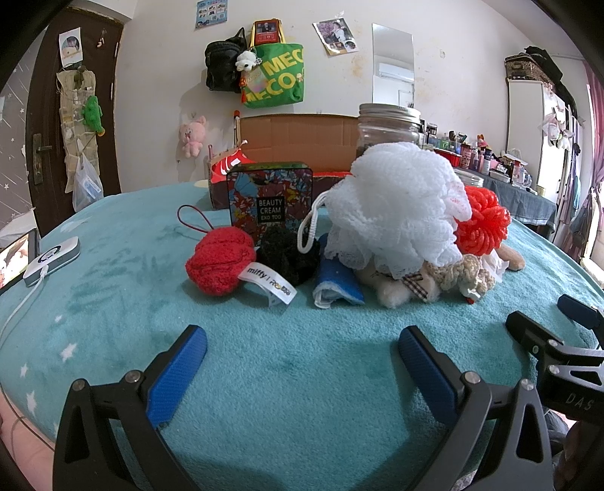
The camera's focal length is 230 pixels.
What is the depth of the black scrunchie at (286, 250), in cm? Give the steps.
Physical size ~ 3.9 cm
Edges: (260, 243), (316, 269)
Apparent size = sqrt((316 - 260)**2 + (269 - 243)**2) = 62 px
Depth = focal length * physical size / apparent size = 230 * 3.9 / 62 = 14.5 cm
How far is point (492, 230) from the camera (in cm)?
12.0
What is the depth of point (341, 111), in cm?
117.2
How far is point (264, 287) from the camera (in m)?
0.123
